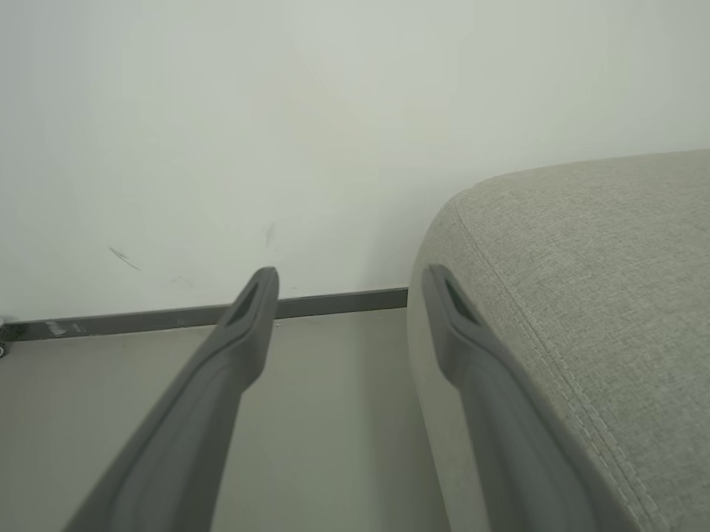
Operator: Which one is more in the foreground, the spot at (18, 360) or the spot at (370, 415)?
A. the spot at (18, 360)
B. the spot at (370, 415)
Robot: B
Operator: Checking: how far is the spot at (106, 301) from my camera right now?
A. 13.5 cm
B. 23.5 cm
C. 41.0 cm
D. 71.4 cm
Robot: D
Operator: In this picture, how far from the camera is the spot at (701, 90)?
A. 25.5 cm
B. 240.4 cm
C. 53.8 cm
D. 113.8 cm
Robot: C
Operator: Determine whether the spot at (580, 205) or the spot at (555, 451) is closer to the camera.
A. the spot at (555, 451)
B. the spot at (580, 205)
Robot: A
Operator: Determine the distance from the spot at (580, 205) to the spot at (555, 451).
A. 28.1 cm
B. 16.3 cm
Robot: A
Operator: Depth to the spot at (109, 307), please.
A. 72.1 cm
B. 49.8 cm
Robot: A
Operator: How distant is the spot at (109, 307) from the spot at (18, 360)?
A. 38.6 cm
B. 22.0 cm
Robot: B
